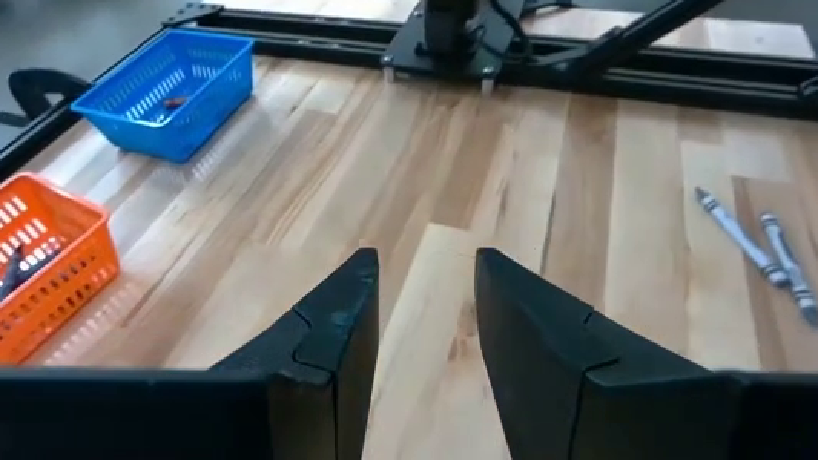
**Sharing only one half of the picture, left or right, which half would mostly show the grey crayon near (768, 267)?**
right

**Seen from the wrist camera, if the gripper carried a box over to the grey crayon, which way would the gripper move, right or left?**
right

